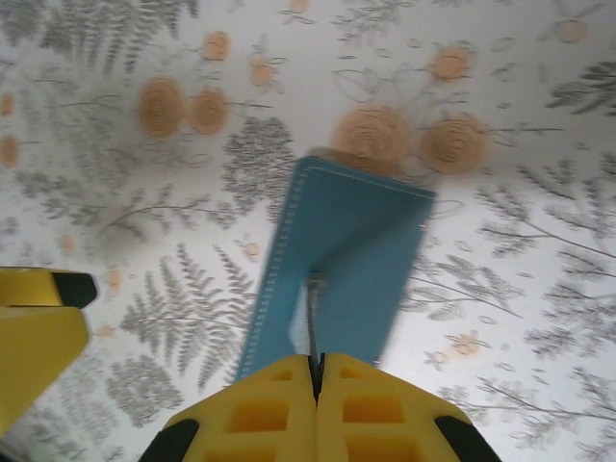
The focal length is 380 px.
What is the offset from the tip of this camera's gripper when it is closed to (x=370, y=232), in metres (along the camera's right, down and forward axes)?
(0.030, -0.035, 0.104)

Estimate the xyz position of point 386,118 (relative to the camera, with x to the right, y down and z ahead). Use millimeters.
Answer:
(39, -57, 191)

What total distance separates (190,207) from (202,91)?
74mm

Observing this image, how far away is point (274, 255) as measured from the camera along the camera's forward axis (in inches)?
8.72

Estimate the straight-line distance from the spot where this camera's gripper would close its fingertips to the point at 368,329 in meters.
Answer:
0.11

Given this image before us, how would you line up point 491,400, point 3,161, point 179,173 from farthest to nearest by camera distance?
point 3,161
point 179,173
point 491,400

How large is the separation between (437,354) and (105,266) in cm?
24.1

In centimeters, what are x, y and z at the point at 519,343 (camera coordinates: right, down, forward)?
(9.7, 5.2, 17.4)

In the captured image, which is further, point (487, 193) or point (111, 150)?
point (111, 150)

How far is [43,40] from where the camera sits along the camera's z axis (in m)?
0.29

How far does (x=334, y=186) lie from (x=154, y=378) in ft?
0.64

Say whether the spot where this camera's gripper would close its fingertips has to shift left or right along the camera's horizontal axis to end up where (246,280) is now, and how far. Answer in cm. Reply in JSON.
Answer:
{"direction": "left", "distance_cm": 4.1}

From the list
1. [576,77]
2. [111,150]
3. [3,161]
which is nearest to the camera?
[576,77]

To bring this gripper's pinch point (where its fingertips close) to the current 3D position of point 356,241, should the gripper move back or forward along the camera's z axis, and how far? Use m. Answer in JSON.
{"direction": "forward", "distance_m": 0.107}

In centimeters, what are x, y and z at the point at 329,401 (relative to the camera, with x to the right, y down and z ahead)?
(0.3, 3.1, 6.8)

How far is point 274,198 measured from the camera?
0.22m

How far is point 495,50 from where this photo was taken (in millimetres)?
169

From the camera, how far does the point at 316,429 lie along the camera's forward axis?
2.41 inches

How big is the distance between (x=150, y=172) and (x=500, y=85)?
21.7 centimetres

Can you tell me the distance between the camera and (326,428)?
0.06m

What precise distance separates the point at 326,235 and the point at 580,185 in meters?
0.12

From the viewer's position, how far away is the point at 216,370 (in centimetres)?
24.7

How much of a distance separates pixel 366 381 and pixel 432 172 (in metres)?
0.13

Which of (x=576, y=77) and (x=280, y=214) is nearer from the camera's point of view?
(x=576, y=77)

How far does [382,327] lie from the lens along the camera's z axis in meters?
0.20

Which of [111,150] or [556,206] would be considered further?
[111,150]

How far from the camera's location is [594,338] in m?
0.16
